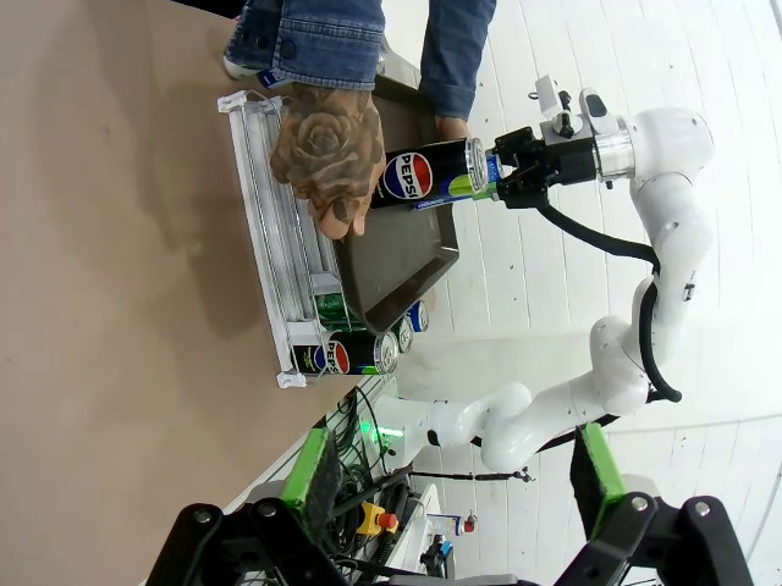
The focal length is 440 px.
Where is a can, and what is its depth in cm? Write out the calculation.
Position in the image: (348, 353)
Opposite edges: (293, 352), (397, 352)
Size in the image = 397 - 293 = 104 px
Physical size ≈ 13.6 cm
Distance from the camera = focal length · physical size / size in the image = 440 · 13.6 / 104 = 57.5 cm
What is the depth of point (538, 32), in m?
1.651
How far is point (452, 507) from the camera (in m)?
2.304
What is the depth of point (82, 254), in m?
0.321
